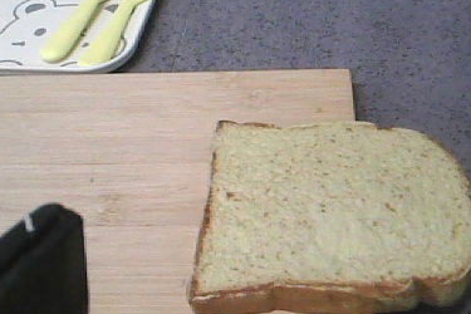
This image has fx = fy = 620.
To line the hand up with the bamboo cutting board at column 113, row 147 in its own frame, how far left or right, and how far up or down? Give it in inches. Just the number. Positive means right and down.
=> [-4.0, 4.3]
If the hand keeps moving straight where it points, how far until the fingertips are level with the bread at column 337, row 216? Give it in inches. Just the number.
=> 6.9
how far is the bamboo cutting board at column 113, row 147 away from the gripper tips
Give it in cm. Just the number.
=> 28.9
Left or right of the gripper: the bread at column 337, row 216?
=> right
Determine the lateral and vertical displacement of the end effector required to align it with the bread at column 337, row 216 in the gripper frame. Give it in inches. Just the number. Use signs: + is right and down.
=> [1.3, 4.3]
